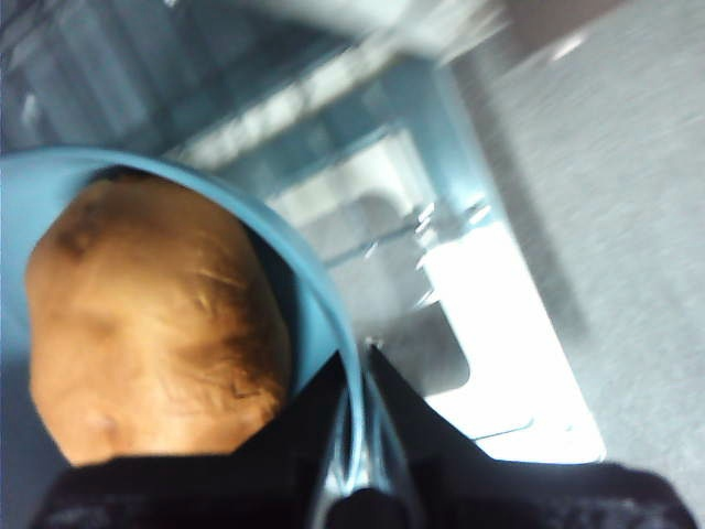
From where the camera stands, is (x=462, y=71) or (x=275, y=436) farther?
(x=462, y=71)

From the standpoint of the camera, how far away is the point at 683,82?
0.19m

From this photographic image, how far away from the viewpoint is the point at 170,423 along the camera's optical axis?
0.11 meters

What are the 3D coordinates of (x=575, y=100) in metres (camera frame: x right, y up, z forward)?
(0.087, 0.066, 0.203)

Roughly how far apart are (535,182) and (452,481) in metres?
0.18

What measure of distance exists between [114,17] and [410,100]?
5.75 inches

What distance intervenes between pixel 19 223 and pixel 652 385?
0.25m

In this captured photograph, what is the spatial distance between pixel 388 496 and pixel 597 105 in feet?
0.61

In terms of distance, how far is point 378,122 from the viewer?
19.8 centimetres

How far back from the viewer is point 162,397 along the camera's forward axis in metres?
0.11

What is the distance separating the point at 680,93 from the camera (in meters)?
0.19

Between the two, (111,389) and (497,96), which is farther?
(497,96)

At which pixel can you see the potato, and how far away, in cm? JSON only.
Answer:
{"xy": [154, 321], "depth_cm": 11.4}

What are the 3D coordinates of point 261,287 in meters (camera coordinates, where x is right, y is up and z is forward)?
(-0.027, -0.007, 0.134)

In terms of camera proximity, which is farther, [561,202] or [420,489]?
[561,202]

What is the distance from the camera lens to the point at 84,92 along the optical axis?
9.73 inches

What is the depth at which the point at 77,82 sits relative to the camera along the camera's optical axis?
0.25m

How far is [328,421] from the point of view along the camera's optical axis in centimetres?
9.1
